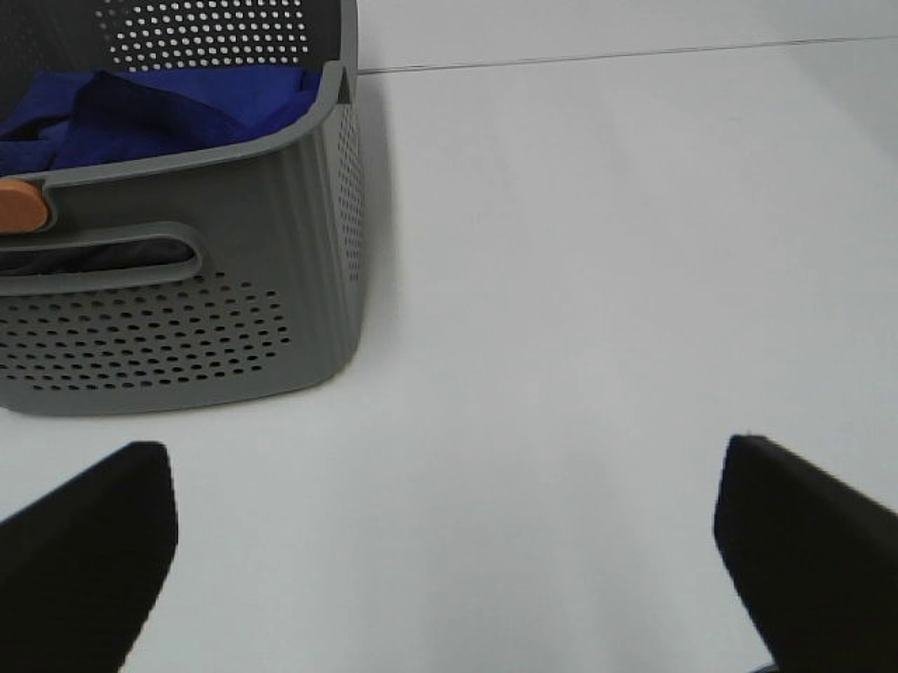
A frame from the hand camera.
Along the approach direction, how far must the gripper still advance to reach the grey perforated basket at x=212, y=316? 9.4 in or so.
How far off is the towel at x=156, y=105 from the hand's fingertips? Roughly 16.5 in.
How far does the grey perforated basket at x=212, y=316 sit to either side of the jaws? Close to 4.7 in to the left.
